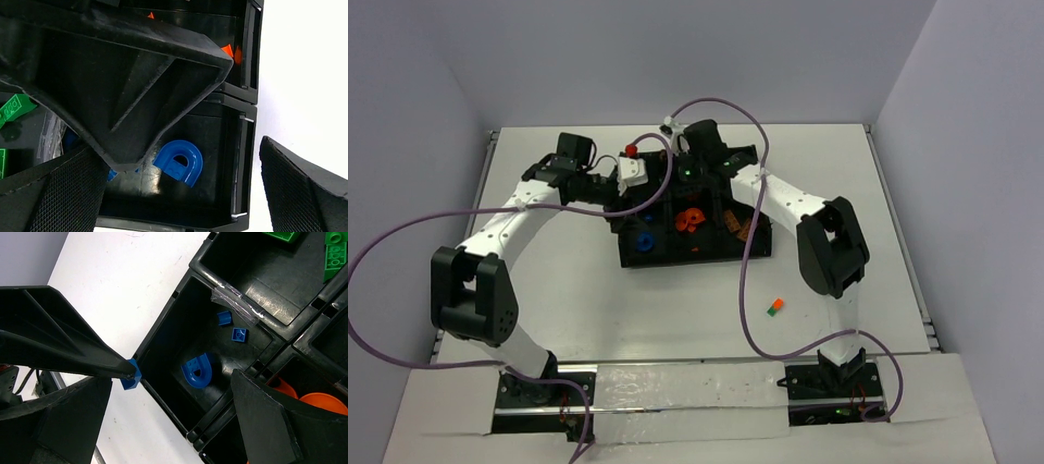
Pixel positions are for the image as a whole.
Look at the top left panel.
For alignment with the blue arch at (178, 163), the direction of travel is left.
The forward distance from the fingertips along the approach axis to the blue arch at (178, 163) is 6 cm.
